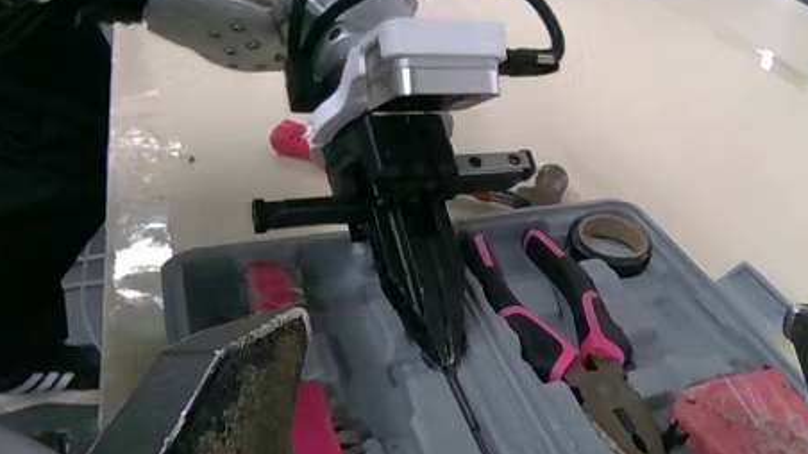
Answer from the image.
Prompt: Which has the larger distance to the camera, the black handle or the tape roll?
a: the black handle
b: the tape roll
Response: b

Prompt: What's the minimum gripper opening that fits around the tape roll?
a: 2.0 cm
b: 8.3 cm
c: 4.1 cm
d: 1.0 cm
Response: c

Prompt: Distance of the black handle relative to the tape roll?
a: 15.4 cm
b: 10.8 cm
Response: a

